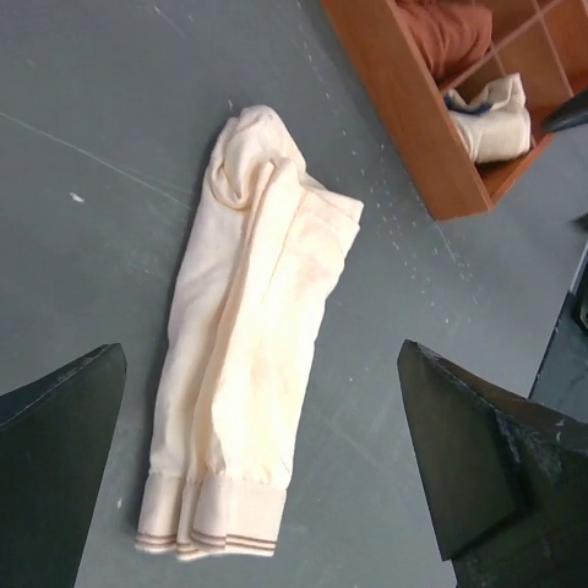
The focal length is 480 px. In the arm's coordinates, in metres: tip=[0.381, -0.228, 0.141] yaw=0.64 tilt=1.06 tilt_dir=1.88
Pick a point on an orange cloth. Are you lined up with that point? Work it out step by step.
Orange cloth: at (452, 31)
Going straight down, the gripper lands at: (146, 351)
Offset right in the image ≈ 0.197 m
Offset up in the image ≈ 0.221 m
Image right, in the arm's axes = (cos(yaw), sin(yaw)) = (cos(0.64), sin(0.64)) = (0.802, 0.597)
Image up, in the arm's axes = (-sin(yaw), cos(yaw)) = (-0.597, 0.802)
Move = offset right × image right + offset up × image up = 0.197 × (0.802, 0.597) + 0.221 × (-0.597, 0.802) = (0.026, 0.295) m
Goal = tip + move = (0.381, -0.228) + (0.026, 0.295) = (0.407, 0.067) m
Length of the move = √(0.026² + 0.295²) = 0.296 m
Lined up (within 0.02 m)? 0.296 ≥ 0.02, so no
